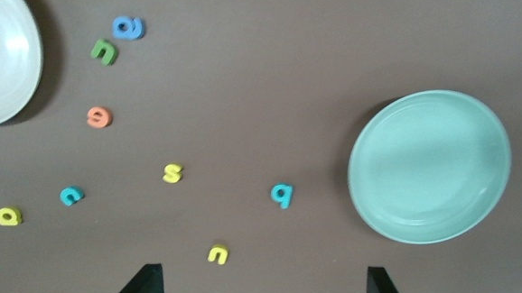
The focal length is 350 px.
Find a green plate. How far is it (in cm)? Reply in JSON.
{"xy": [430, 161], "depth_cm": 44.6}
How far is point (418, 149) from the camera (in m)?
0.441
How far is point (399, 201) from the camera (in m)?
0.458
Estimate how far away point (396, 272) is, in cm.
49.1
